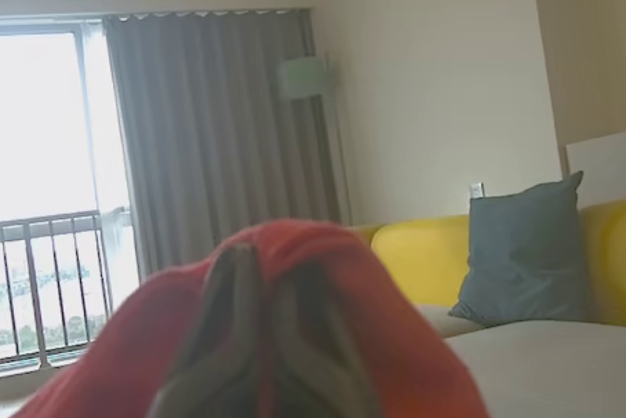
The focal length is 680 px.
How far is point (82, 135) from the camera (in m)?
3.70
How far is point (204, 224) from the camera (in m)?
3.77
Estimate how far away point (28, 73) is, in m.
3.64
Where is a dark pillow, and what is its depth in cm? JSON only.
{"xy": [526, 284], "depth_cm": 187.9}
